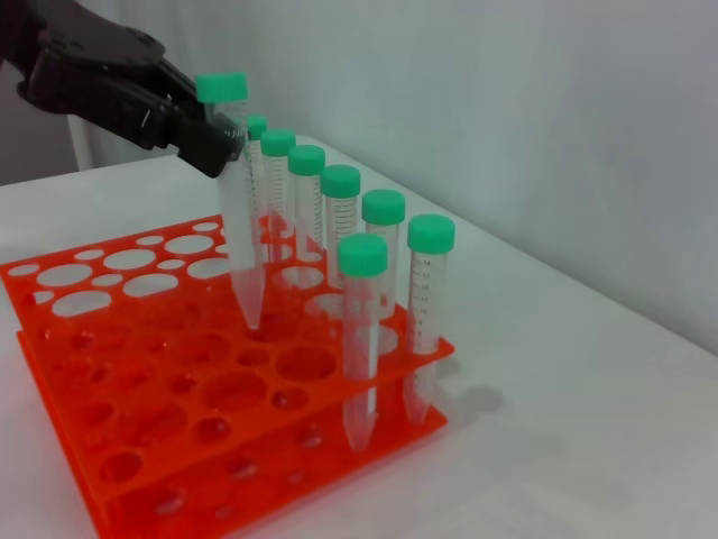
Using a camera-centered coordinate system with x right, y down, z forward, where is the test tube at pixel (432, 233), in inches? Answer: (1.1, -0.7, 11.8)
